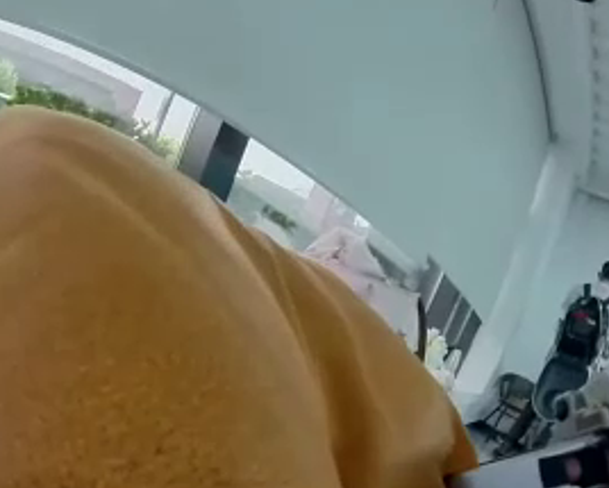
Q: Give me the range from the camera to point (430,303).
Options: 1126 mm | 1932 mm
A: 1932 mm
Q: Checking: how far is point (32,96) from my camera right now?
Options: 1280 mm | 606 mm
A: 606 mm
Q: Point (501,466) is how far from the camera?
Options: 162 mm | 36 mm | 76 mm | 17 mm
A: 162 mm
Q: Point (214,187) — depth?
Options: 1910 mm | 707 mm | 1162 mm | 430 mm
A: 707 mm
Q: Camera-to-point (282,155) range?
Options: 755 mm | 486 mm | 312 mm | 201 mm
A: 755 mm
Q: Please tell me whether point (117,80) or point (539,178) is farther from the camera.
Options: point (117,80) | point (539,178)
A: point (539,178)
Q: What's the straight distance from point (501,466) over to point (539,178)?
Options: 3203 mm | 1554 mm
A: 3203 mm
